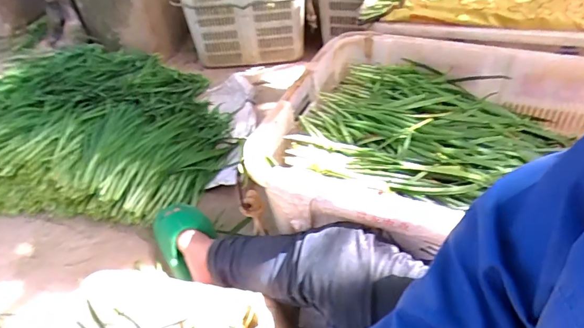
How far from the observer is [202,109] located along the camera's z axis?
4.036 feet

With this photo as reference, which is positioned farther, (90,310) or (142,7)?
(142,7)

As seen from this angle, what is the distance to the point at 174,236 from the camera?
85.4 centimetres

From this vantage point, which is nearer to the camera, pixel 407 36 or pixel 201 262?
pixel 201 262

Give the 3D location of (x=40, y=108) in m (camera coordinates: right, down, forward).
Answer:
(-0.629, -0.138, 1.029)

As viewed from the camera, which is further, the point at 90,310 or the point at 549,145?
the point at 549,145

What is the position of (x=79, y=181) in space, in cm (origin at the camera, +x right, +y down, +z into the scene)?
(-47.1, 4.0, 91.2)

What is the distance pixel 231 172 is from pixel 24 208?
51.1cm

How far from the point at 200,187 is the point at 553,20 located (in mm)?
869

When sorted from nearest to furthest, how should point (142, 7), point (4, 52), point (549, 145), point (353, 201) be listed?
1. point (353, 201)
2. point (549, 145)
3. point (142, 7)
4. point (4, 52)

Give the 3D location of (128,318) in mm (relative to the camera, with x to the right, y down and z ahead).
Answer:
(-248, 234, 625)

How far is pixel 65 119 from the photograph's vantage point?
0.998 metres

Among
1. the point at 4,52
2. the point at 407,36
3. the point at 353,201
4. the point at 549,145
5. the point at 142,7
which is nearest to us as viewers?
the point at 353,201

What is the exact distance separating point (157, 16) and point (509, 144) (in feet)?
3.954

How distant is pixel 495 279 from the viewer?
313mm

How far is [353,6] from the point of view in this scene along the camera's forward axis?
1.459 m

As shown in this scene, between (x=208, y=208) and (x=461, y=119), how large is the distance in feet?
2.093

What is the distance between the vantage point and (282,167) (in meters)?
0.587

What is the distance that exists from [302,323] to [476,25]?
0.705 metres

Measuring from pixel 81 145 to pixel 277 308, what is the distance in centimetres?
64.5

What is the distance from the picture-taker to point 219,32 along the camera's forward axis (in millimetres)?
1408

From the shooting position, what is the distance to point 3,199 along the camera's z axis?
0.992 meters

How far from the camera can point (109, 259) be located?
930 mm
